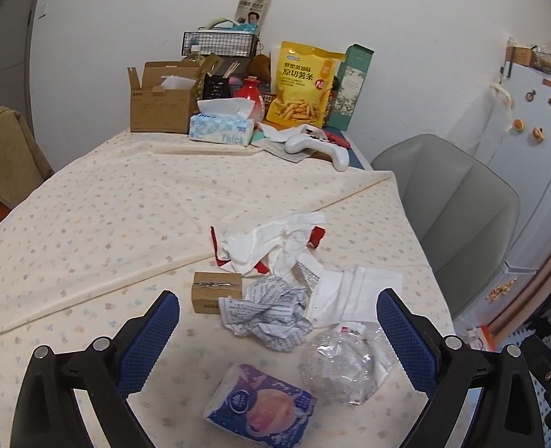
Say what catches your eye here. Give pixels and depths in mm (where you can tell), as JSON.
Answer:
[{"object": "blue snack wrapper", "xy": [261, 408], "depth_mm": 144}, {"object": "white game controller", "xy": [317, 146], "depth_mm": 562}, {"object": "white-and-red wrapper", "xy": [273, 243], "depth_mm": 266}, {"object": "small cardboard box", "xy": [216, 292]}, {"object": "tissue box", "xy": [222, 126], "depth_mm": 507}, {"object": "crumpled clear plastic bottle", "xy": [339, 364]}]

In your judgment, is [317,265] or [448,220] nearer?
[317,265]

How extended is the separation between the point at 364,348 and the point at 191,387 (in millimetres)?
150

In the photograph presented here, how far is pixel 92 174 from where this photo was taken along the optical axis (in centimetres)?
35.3

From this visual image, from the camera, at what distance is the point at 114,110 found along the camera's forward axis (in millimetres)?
912

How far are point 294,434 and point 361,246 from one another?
27.5cm

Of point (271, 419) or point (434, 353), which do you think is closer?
point (434, 353)

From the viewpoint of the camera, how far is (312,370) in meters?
0.195

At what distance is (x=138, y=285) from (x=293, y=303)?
16.1cm

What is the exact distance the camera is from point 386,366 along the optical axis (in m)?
0.166

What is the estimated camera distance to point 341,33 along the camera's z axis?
2.424 ft

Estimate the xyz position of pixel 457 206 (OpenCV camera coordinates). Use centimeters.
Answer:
(49.1, -4.7, 53.9)

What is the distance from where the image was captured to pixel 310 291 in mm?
257

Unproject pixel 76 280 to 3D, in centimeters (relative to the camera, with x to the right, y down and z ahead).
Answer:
(-21.2, 6.1, 19.7)

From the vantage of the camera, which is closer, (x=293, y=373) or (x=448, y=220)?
(x=293, y=373)

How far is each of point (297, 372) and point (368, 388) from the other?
0.213 feet

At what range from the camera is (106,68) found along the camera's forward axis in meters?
0.785

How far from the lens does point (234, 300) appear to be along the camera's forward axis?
186mm
